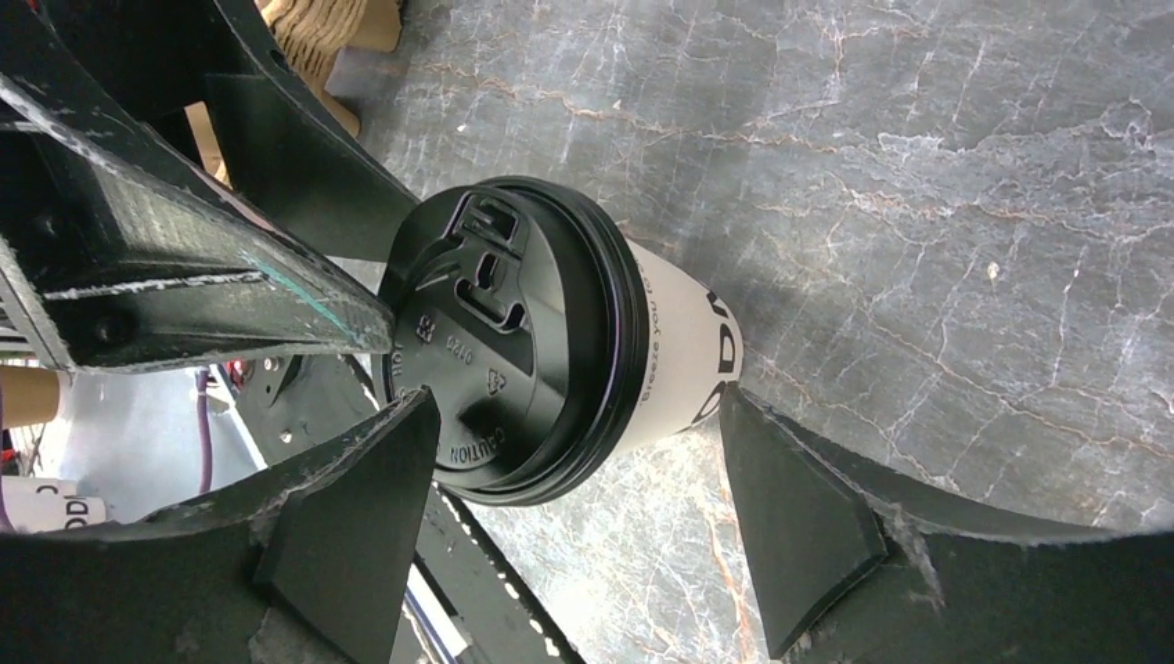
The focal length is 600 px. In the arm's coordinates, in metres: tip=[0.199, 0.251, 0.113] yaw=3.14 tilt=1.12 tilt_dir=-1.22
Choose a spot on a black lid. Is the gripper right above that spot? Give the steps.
Black lid: at (511, 291)
Going straight down, the gripper lands at: (577, 401)
Gap right in the picture ≈ -0.008 m
Gap up in the picture ≈ 0.027 m
Picture right, in the arm's axes = (cos(yaw), sin(yaw)) = (cos(3.14), sin(3.14)) = (-1.000, 0.002)
Picture up, in the arm's axes = (-sin(yaw), cos(yaw)) = (-0.002, -1.000)
Move = gap right · picture right + gap up · picture up = -0.008 · (-1.000, 0.002) + 0.027 · (-0.002, -1.000) = (0.008, -0.027) m
New position = tip + move = (0.199, 0.251) + (0.008, -0.027) = (0.207, 0.224) m
Length of the move = √(0.008² + (-0.027)²) = 0.028 m
Lined up (within 0.02 m)? 0.028 ≥ 0.02, so no
